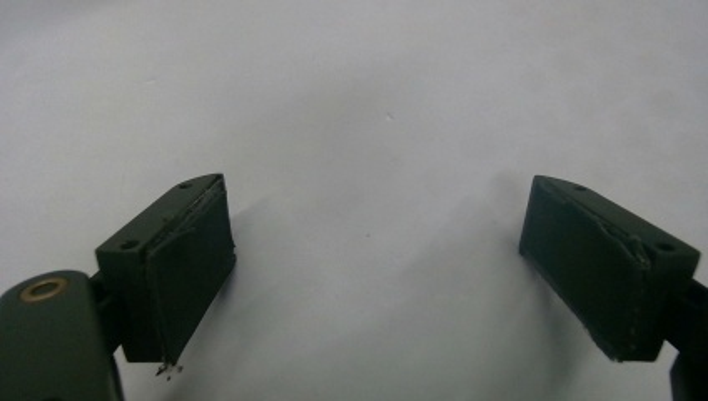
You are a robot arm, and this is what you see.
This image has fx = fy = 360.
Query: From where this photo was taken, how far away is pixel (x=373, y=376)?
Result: 0.089 metres
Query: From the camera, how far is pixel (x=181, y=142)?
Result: 0.115 metres
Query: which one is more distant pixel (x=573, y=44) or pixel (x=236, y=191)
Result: pixel (x=573, y=44)
